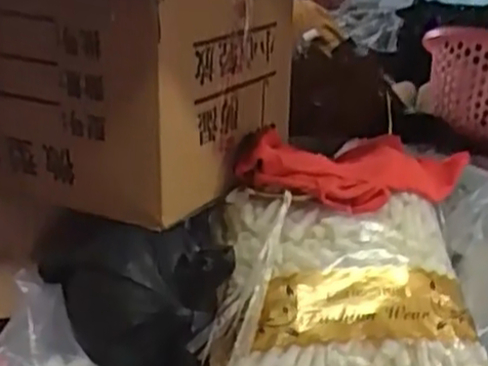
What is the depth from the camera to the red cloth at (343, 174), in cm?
68.4
